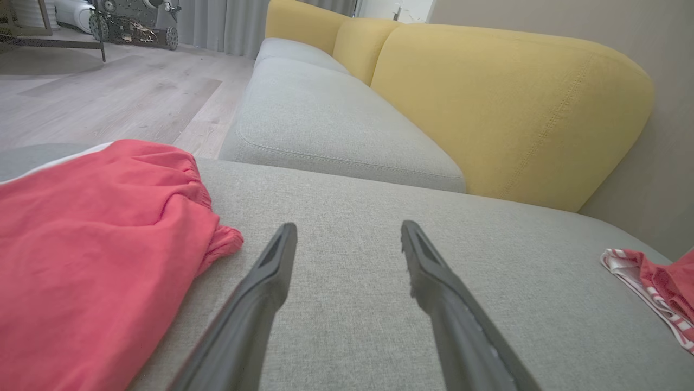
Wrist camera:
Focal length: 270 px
Camera distance of point (445,226)? (in cm) A rough figure will do.
31 centimetres
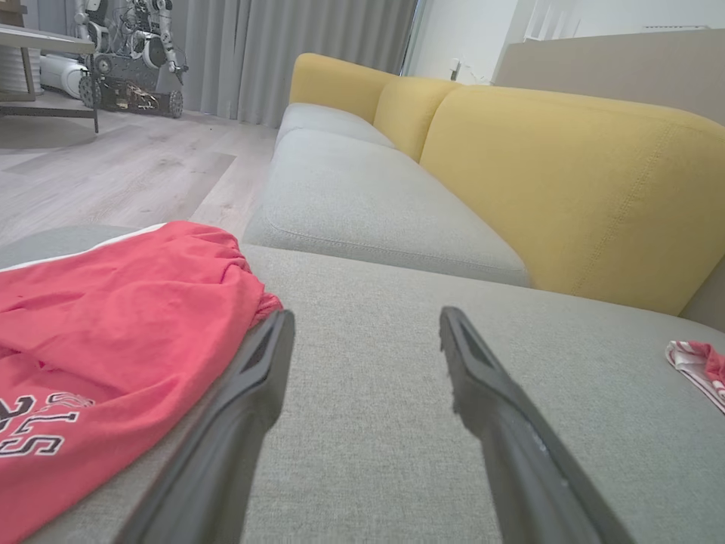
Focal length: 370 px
Camera distance of point (387,47)? (in cm) A rough figure will do.
339 centimetres
